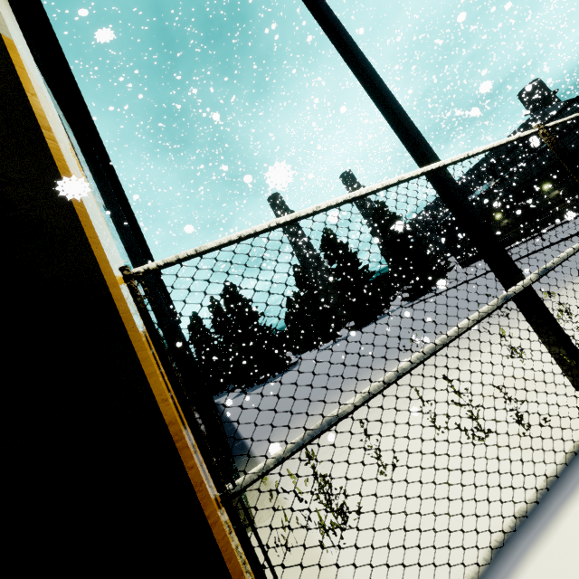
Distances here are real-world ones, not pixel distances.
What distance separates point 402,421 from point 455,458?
5.48 feet

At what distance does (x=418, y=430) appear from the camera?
431 cm

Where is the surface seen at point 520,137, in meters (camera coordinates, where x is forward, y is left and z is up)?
(3.88, -3.10, 2.03)

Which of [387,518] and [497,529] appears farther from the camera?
[387,518]

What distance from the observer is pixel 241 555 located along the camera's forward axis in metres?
1.69

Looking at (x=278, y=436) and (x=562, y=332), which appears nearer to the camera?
(x=562, y=332)

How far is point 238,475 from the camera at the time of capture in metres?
6.93

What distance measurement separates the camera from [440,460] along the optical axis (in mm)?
3359

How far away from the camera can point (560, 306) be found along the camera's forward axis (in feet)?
20.3

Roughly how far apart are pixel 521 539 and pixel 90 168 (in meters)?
16.2

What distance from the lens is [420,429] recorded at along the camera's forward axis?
4.31 m

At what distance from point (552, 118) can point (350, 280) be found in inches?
1108

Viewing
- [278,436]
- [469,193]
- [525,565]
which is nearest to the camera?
[525,565]

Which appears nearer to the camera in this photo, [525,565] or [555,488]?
[525,565]

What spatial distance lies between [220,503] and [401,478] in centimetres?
256

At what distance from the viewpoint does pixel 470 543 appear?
222 cm

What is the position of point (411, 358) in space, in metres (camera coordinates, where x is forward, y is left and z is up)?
(2.38, -1.00, -0.57)

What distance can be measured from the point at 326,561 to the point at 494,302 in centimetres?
301

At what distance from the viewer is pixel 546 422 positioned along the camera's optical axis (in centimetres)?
304

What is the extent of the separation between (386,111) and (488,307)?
2.88m

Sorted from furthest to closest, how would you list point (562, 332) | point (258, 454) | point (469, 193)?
point (469, 193)
point (258, 454)
point (562, 332)

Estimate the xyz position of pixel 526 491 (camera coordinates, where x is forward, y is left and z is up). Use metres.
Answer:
(2.41, -1.97, -1.68)

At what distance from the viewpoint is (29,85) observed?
6.82 feet
